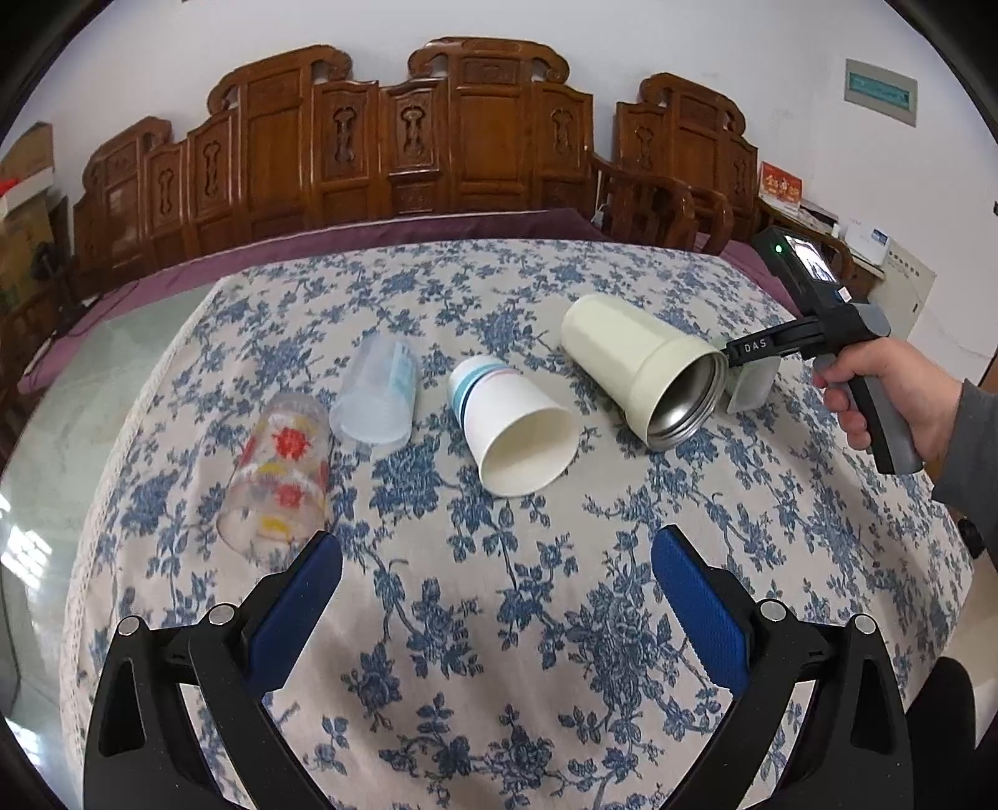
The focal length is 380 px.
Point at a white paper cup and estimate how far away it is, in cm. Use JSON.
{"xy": [521, 437], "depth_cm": 23.6}
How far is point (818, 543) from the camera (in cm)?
22.3
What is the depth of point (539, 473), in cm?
25.4
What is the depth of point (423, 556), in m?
0.22
